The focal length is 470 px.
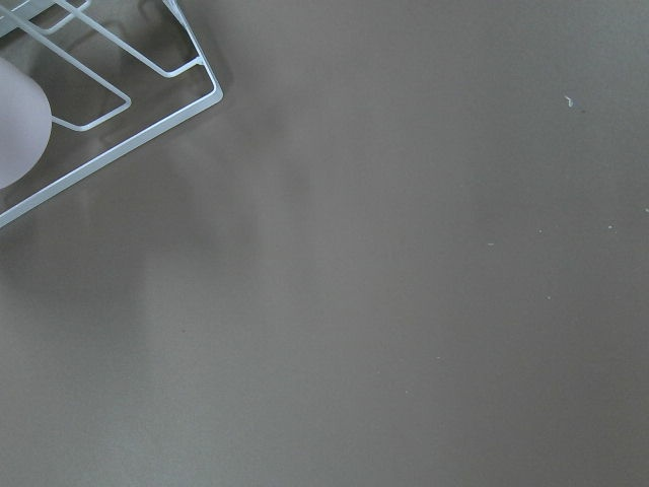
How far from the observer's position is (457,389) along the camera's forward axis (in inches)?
12.13

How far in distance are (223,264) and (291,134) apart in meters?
0.101

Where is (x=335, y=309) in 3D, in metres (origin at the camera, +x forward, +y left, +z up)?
(0.318, -0.007, -0.043)

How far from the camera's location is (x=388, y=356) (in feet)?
1.028

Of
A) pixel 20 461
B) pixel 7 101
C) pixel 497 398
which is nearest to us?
pixel 7 101

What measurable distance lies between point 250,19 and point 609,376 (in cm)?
33.8

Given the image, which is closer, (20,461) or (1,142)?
(1,142)

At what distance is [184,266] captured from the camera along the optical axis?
1.084ft

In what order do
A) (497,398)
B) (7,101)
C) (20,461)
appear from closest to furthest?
(7,101), (497,398), (20,461)

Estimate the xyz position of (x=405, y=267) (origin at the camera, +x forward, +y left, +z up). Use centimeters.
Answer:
(31.5, -5.3, -1.4)

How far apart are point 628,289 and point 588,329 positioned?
0.035 meters

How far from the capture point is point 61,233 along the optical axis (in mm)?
340

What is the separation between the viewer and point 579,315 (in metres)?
0.302

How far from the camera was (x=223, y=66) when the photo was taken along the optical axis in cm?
33.3

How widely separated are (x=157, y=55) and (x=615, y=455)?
40.6 centimetres

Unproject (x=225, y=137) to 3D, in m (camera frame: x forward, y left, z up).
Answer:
(0.331, 0.070, 0.076)

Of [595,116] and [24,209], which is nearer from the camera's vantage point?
[595,116]

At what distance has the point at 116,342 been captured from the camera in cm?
33.3

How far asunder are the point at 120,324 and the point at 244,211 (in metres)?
0.119

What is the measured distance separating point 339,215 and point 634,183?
191 mm

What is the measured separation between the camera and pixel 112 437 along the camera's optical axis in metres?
0.330

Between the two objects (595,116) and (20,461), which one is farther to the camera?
(20,461)

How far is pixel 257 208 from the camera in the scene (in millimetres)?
327
